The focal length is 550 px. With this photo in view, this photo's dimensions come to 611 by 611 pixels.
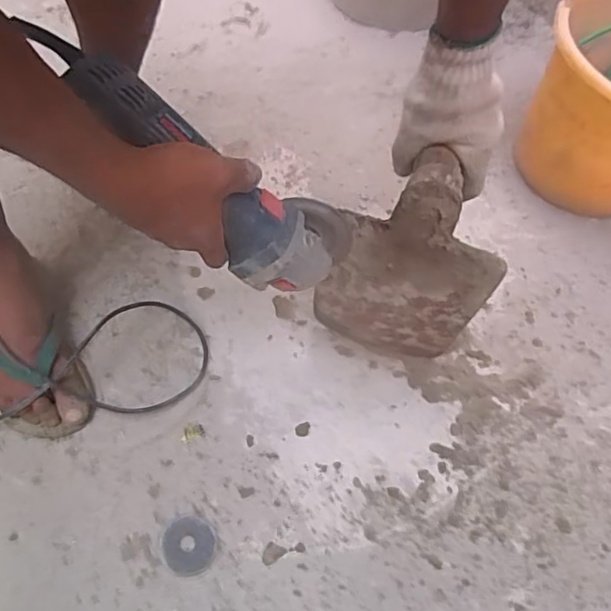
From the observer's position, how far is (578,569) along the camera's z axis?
1.882 feet

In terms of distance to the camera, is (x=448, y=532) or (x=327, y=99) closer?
(x=448, y=532)

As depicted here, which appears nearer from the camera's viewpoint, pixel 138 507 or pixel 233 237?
pixel 233 237

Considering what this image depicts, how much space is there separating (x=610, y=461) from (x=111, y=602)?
56.3 centimetres

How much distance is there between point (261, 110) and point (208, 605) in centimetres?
73.5

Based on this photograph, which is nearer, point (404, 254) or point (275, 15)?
point (404, 254)

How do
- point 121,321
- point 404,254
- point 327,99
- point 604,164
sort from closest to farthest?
point 404,254 < point 121,321 < point 604,164 < point 327,99

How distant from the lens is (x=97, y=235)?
0.773 m

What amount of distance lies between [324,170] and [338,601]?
597 mm

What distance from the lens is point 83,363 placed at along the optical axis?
2.128ft

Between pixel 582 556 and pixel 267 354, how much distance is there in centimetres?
40.5

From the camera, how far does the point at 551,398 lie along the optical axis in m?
0.681

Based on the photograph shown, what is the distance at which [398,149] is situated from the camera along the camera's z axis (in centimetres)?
54.6

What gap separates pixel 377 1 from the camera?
103.6 cm

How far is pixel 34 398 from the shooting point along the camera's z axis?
1.933ft

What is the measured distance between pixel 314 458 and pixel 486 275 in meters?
0.270

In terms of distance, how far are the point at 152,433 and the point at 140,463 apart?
38 mm

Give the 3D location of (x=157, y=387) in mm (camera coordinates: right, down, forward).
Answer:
(-181, 100, 652)

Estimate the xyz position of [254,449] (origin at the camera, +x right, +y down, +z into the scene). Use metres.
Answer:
(-0.059, 0.164, 0.613)

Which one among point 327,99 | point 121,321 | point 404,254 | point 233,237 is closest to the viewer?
point 233,237

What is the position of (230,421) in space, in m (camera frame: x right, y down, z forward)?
(-0.089, 0.136, 0.629)

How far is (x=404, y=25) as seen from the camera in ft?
3.363

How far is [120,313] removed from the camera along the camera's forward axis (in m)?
0.697
